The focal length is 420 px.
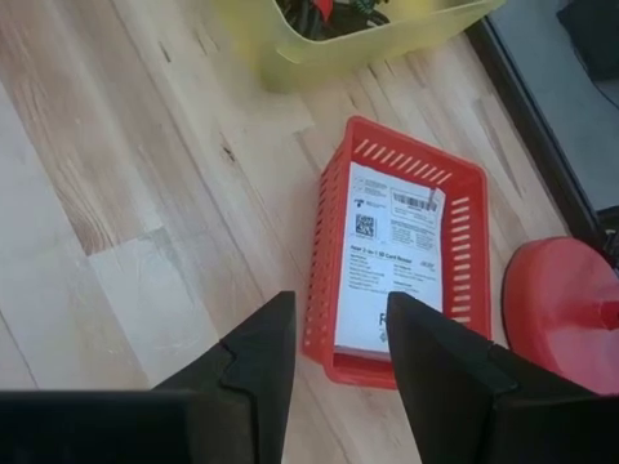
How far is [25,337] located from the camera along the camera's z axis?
7.66 inches

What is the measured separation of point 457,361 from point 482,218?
0.23m

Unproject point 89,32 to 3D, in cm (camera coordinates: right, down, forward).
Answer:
(-13.4, -12.1, 25.1)

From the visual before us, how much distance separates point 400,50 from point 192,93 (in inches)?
7.15

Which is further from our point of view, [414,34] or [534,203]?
[534,203]

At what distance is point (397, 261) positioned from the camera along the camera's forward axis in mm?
264

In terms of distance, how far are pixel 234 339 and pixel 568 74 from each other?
277.1cm

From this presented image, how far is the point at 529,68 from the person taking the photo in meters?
2.13

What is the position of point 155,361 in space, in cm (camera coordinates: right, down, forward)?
(-8.1, 6.8, 21.7)

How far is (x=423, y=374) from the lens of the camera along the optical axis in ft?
0.27

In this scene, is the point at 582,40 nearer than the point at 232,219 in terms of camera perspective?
No

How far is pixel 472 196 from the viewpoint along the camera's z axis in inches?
11.54

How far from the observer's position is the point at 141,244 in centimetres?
23.0

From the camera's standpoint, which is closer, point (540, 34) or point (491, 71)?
point (491, 71)

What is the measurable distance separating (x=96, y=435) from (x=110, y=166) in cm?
22.7

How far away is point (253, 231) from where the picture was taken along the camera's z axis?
0.26 metres

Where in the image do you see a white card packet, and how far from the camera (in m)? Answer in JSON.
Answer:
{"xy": [391, 258], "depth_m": 0.263}

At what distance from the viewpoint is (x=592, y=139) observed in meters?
2.21
